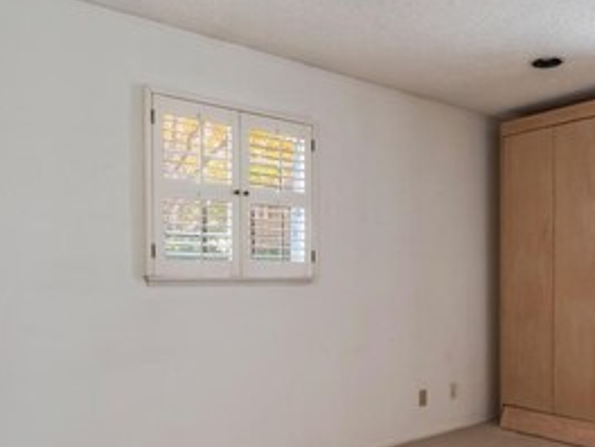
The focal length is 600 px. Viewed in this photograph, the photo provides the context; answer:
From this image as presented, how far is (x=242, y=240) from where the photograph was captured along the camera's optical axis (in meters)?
3.41

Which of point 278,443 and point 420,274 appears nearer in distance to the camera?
point 278,443

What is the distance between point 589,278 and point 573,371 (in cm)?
65

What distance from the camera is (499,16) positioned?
2.93m

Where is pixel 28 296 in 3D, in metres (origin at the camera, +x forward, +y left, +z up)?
(2.87, 1.14, -0.34)

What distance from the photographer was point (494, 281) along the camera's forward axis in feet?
15.3

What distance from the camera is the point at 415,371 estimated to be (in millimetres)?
4086

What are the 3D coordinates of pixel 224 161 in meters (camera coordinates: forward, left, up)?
(3.40, 0.35, 0.31)

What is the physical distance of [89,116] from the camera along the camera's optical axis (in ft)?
10.2

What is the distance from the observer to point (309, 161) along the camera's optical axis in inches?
147

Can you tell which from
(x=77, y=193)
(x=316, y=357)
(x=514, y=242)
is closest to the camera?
(x=77, y=193)

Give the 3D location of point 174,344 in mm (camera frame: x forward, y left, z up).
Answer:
(3195, 599, -634)

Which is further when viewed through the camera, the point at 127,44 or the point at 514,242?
the point at 514,242

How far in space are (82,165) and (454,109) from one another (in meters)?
2.69

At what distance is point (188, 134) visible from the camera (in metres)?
3.31

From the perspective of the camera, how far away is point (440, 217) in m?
4.37

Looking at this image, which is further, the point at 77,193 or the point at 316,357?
the point at 316,357

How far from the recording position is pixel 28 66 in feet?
9.82

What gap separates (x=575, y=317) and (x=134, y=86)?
302 centimetres

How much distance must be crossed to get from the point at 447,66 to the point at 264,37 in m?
1.10

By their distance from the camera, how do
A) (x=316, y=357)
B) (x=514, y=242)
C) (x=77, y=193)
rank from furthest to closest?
1. (x=514, y=242)
2. (x=316, y=357)
3. (x=77, y=193)

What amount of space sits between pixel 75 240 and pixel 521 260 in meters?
2.95

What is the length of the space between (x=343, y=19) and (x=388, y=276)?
167 centimetres
